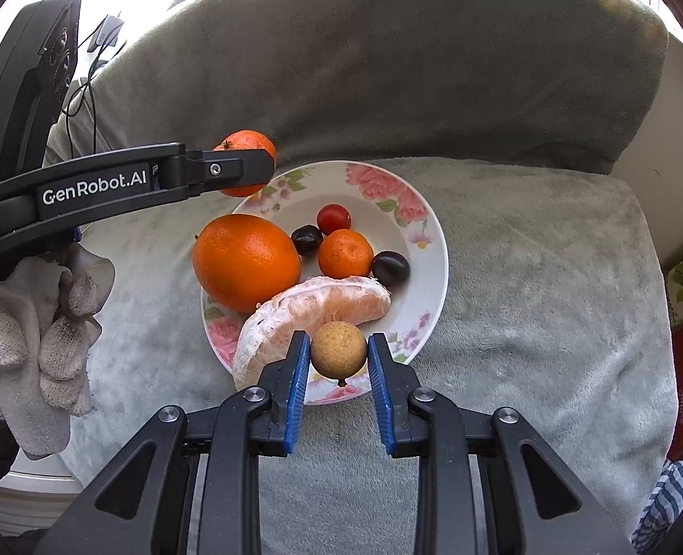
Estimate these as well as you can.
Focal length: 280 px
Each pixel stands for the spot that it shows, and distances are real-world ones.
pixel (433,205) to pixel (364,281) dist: 0.092 meters
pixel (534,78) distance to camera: 0.136 meters
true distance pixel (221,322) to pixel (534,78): 0.305 meters
